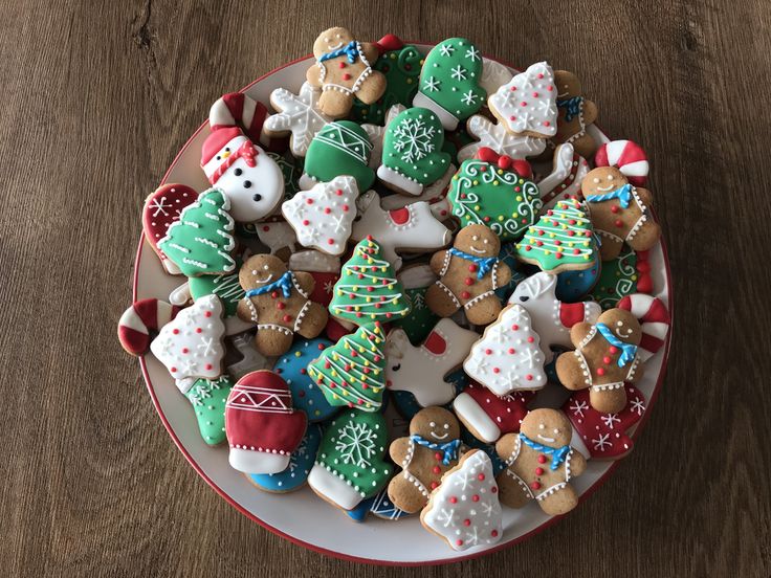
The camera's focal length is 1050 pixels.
Question: Estimate depth: the pile of cookies. (Unit: cm) Just the number.
Answer: 69.6

Question: In terms of distance to the camera, which is greater: the spot at column 118, row 407 or the white plate at column 306, row 505?
Answer: spot at column 118, row 407

Question: Determine whether the spot at column 608, row 103 or the decorated sugar cookie at column 466, row 505 is closer to the camera.
Answer: decorated sugar cookie at column 466, row 505

Question: The spot at column 710, row 62 — depth (cm)? Just the number.
Answer: 85.2

Question: i need the depth for the spot at column 305, row 276
(Unit: cm) Just the number.
Answer: 67.9

